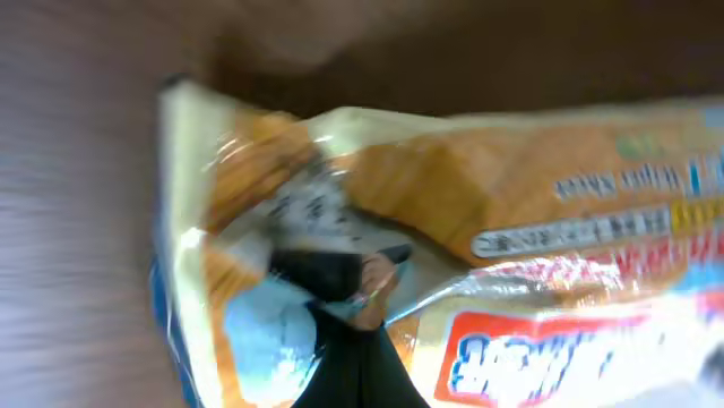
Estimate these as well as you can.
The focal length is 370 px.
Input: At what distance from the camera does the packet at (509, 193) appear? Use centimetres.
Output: ~9.8 cm
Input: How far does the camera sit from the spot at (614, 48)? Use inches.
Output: ~3.8 in
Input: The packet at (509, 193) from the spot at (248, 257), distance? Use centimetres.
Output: ~6.9 cm
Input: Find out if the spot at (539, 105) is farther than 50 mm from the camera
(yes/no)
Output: Yes
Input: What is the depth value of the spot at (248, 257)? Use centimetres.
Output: ~8.8 cm
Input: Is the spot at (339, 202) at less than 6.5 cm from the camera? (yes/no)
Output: No
